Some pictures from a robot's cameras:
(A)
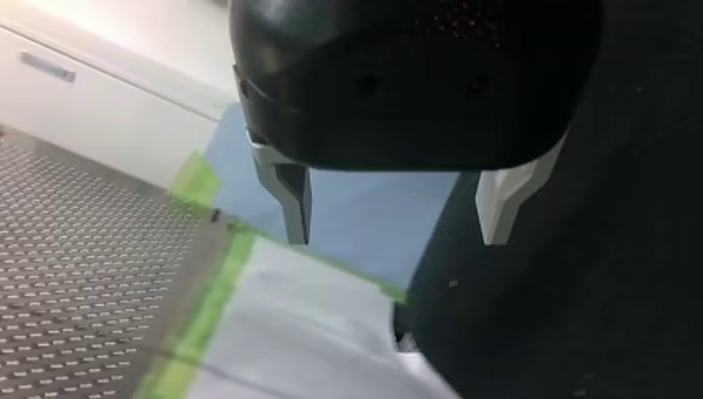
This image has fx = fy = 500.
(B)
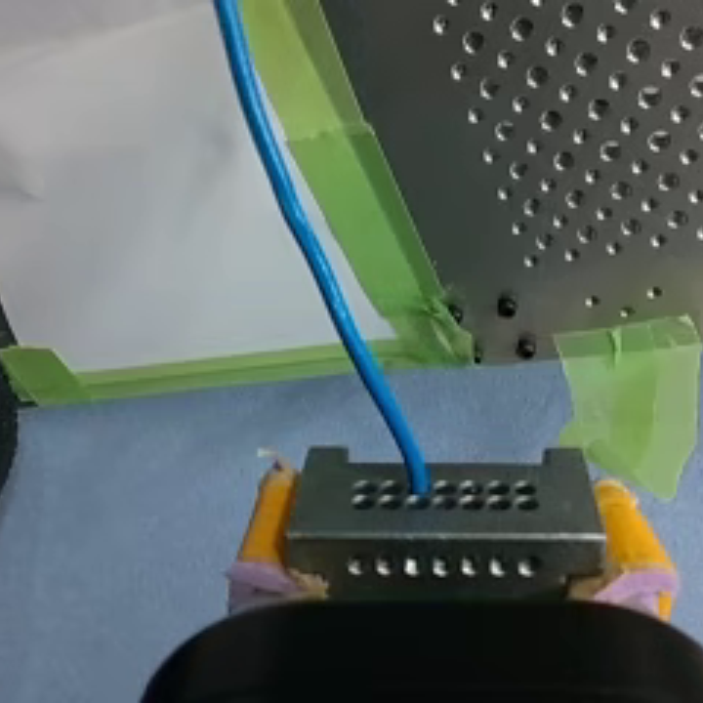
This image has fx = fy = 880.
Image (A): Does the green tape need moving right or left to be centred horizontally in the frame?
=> Right
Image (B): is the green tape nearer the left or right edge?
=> Right
